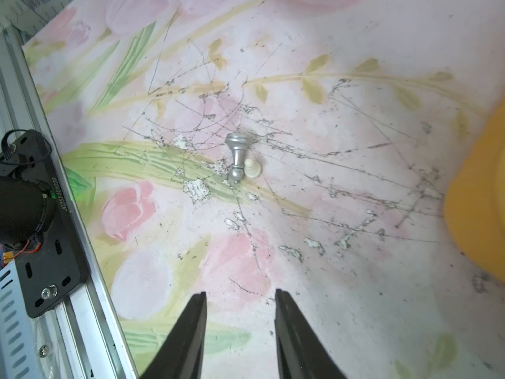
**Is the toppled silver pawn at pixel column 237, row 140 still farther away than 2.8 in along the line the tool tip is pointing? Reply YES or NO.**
YES

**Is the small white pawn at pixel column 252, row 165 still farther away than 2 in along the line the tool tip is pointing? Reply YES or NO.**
YES

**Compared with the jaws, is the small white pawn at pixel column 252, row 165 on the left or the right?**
Right

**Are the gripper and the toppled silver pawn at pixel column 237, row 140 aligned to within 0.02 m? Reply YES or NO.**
NO

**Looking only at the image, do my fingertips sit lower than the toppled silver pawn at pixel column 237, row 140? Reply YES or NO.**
YES

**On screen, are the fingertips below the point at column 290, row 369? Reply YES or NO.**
NO

